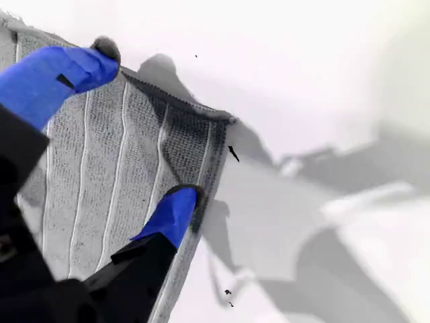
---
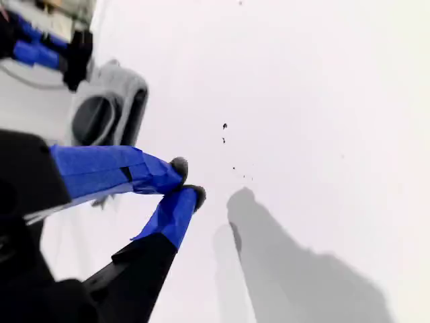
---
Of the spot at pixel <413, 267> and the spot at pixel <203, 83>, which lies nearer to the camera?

spot at pixel <413, 267>

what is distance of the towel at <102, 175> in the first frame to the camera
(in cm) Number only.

17.5

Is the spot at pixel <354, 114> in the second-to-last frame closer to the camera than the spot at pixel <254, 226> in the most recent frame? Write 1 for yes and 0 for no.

1

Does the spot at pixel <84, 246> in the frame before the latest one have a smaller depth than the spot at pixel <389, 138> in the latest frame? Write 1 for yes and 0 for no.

0

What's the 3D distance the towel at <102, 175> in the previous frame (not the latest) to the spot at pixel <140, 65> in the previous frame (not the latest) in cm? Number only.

6.9

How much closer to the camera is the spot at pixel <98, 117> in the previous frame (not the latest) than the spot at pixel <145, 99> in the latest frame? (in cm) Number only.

11.8

